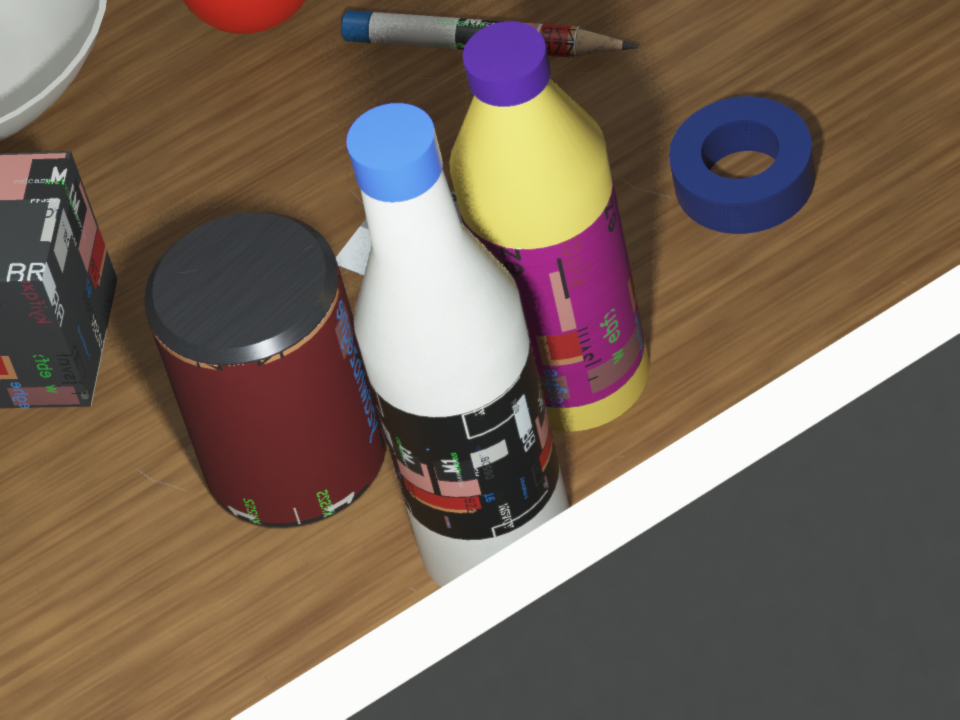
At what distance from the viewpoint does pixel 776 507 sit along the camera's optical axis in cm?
108.5

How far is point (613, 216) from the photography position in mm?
1396

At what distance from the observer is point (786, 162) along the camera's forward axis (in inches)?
59.38

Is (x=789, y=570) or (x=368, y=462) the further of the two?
(x=368, y=462)

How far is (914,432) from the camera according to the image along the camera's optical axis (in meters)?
1.101

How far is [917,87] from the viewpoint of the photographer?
60.96 inches

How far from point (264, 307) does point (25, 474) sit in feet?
0.540

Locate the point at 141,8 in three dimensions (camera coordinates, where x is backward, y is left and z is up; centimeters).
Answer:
(-165.1, 15.0, 15.5)

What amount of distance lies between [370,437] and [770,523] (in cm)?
38.0

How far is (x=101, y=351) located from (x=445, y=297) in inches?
10.63

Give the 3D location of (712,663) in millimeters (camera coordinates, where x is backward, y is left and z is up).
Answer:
(-1118, -70, -91)

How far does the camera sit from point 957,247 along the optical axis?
1.491 m

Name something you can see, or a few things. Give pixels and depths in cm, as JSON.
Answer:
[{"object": "bottle", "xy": [447, 357], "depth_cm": 130.9}, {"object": "marker", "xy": [463, 30], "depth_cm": 159.3}]

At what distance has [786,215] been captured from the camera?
1.512 m

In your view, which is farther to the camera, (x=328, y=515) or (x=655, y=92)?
(x=655, y=92)

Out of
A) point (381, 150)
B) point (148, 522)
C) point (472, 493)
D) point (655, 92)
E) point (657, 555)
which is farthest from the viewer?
point (655, 92)

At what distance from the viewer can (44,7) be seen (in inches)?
64.81

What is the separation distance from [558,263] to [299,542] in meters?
0.159
